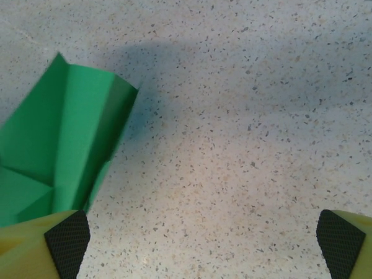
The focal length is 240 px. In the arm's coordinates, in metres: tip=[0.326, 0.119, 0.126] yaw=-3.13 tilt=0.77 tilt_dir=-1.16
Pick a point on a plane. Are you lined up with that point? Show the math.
Plane: at (62, 149)
Where the gripper would land if it went straight down: (253, 205)
Error right in the image ≈ -0.131 m
Error up in the image ≈ 0.045 m
Image right, in the arm's axes = (cos(yaw), sin(yaw)) = (cos(-3.13), sin(-3.13)) = (-1.000, -0.012)
Image up, in the arm's axes = (-sin(yaw), cos(yaw)) = (0.012, -1.000)
Move = error right × image right + error up × image up = -0.131 × (-1.000, -0.012) + 0.045 × (0.012, -1.000) = (0.132, -0.043) m
Target = tip + move = (0.326, 0.119) + (0.132, -0.043) = (0.458, 0.076) m
Distance to move = √(0.132² + (-0.043)²) = 0.139 m
Lined up (within 0.02 m)? 0.139 ≥ 0.02, so no
